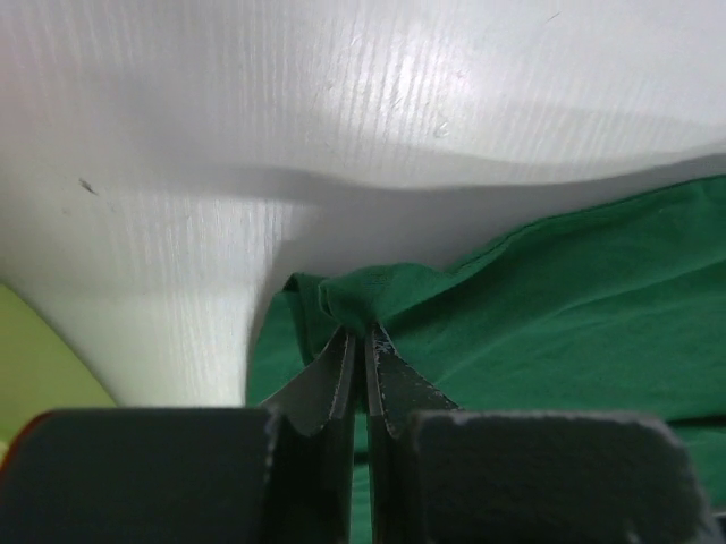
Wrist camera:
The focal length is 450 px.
**What is the distance between the camera and the surface at (568, 324) in m? Round it.**
0.24

**Okay, the green cloth seen at (567, 306) versus the surface at (62, 342): which one's closer to the camera?**
surface at (62, 342)

